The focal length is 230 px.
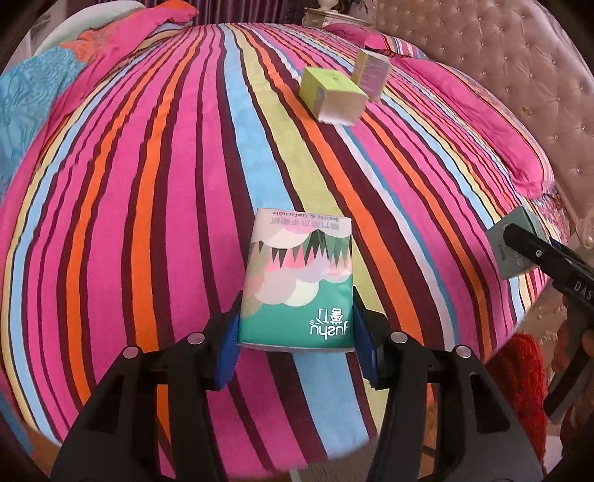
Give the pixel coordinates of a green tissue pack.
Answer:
(297,281)

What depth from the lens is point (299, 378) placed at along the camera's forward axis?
0.386 feet

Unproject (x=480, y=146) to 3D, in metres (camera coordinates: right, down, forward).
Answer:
(0.429, -0.223, 0.366)

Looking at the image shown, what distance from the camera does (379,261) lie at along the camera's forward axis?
0.534 feet

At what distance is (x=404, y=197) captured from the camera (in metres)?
0.206

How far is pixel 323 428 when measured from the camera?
107 mm

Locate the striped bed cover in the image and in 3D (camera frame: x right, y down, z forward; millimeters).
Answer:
(149, 223), at (-111, -14, 145)

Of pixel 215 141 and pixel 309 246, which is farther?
pixel 215 141

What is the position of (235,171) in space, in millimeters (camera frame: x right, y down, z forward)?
(-52, -60, 183)

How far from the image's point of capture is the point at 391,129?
274mm

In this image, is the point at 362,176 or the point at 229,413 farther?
the point at 362,176

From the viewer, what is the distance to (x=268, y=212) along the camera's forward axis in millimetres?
108

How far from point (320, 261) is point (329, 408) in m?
0.096

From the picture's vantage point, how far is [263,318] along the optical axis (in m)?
0.087

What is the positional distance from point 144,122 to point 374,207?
0.276 metres

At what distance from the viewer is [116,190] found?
0.501 feet

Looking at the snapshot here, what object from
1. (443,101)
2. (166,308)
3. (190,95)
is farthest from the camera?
(443,101)

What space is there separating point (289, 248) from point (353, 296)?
0.117ft

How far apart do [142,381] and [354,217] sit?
17.3cm
